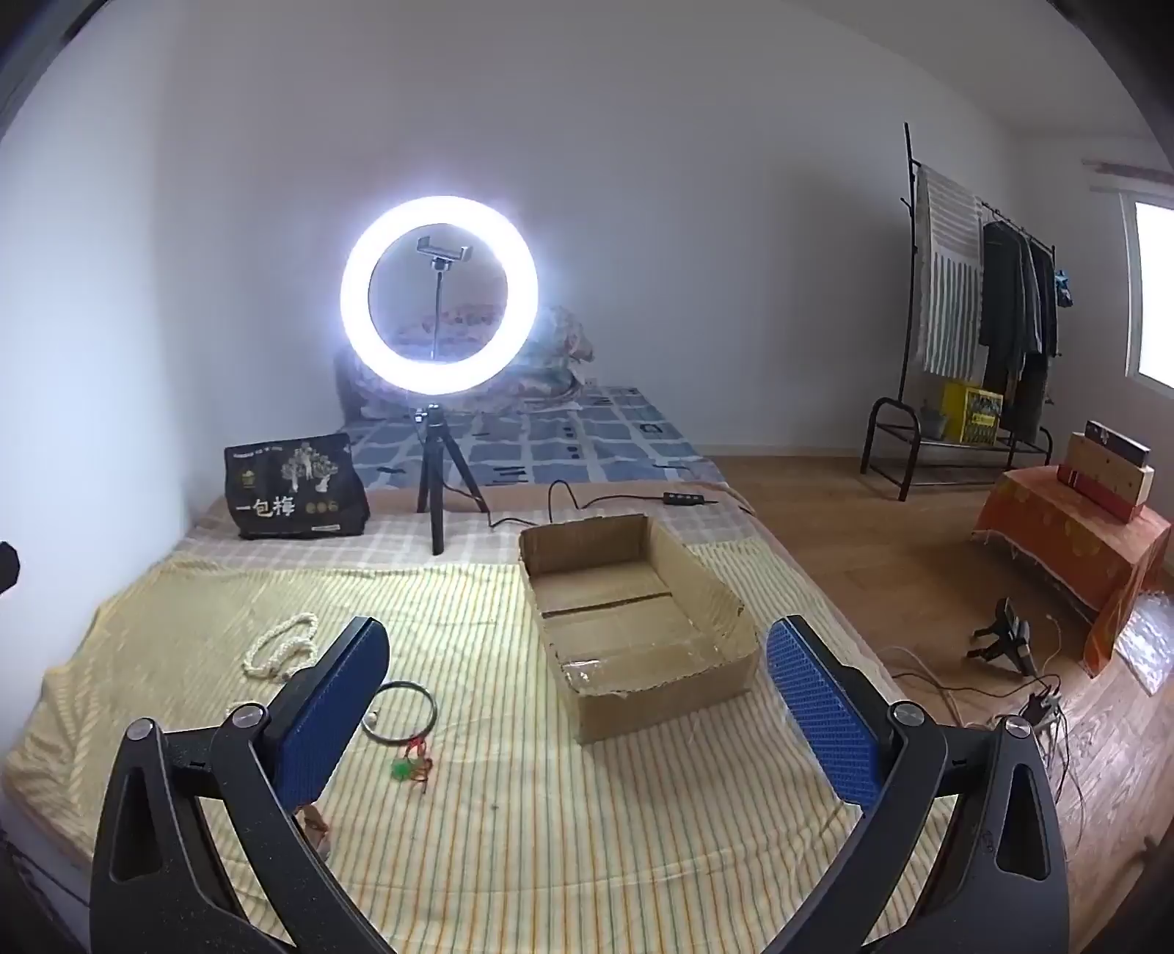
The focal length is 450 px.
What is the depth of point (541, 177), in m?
1.427
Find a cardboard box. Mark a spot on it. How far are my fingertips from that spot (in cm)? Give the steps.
Where the fingertips would meet: at (581, 613), depth ≈ 12.9 cm
Cardboard box: at (646, 637), depth ≈ 43.3 cm
Forward = object depth - fingertip depth = 43.3 - 12.9 = 30.4 cm
Right of the fingertips ≈ 6.7 cm
Down from the fingertips ≈ 11.2 cm
Straight-line distance = √(forward² + right² + down²) = √(30.4² + 6.7² + 11.2²) = 33.1 cm
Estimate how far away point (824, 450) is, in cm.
199.1
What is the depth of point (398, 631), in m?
0.433
